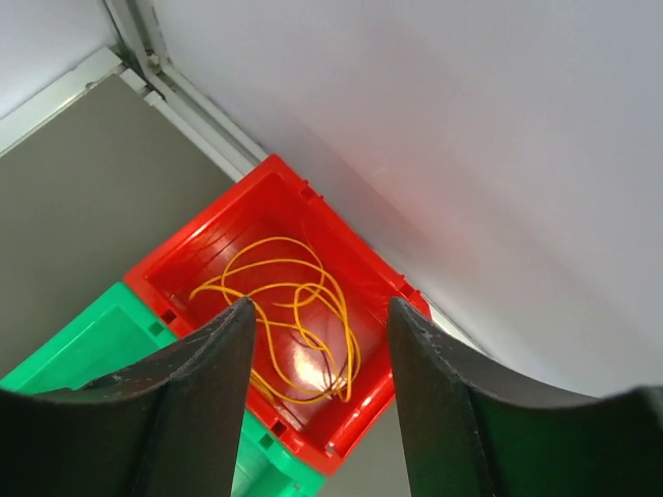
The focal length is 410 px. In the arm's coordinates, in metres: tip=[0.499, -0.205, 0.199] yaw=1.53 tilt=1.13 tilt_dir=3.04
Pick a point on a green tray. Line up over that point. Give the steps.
Green tray: pixel (116, 331)
Going straight down, the gripper lands at: (294, 334)
Offset right in the picture: about -0.113 m
Offset up in the picture: about -0.004 m
Picture right, in the arm's axes = (cos(yaw), sin(yaw)) = (cos(1.53), sin(1.53)) = (0.041, 0.999)
Picture up, in the arm's axes = (-sin(yaw), cos(yaw)) = (-0.999, 0.041)
Move = offset right * picture right + offset up * picture up = -0.113 * (0.041, 0.999) + (-0.004) * (-0.999, 0.041) = (-0.001, -0.113) m
Goal = tip + move = (0.499, -0.205) + (-0.001, -0.113) = (0.498, -0.318) m
Distance to move = sqrt((-0.001)^2 + (-0.113)^2) = 0.113 m
Lined up before moving (within 0.02 m)? 0.113 >= 0.02, so no
